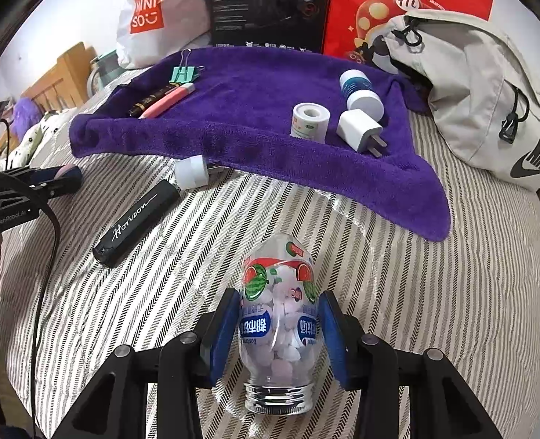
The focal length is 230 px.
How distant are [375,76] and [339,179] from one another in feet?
0.644

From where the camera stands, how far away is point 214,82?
0.253 meters

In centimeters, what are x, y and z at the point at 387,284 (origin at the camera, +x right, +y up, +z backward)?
(7.3, -4.0, -12.4)

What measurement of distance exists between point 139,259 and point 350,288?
0.453 feet

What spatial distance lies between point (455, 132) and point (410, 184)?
6.25 inches

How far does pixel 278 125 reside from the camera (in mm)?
195

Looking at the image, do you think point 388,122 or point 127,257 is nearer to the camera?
point 127,257

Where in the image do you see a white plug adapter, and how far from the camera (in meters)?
(361,131), 0.159 meters

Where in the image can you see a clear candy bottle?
(277,319)

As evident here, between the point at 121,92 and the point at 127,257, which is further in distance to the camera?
the point at 121,92

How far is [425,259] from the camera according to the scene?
131 millimetres

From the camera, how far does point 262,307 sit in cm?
8.8

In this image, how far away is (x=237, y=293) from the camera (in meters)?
0.105

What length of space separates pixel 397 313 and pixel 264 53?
335 millimetres

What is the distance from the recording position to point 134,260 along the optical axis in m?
0.134

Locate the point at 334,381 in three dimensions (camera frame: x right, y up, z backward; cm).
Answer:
(3.4, -8.6, -9.5)

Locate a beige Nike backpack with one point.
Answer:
(487, 98)

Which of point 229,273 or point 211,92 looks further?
point 211,92

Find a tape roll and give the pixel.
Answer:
(310, 123)

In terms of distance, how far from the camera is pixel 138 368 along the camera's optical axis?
5.8cm

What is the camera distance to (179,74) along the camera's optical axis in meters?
0.255
